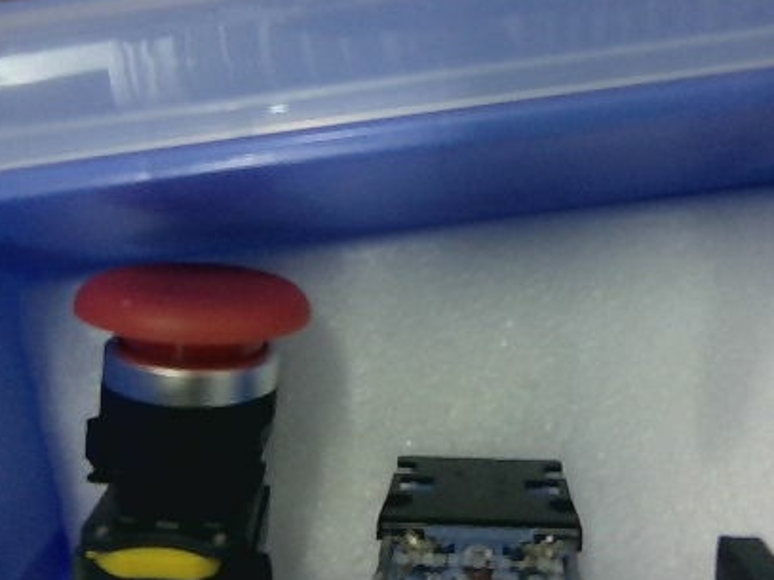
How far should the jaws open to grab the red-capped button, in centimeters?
1.7

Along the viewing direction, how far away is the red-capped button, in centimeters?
14.3

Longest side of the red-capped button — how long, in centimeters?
3.8

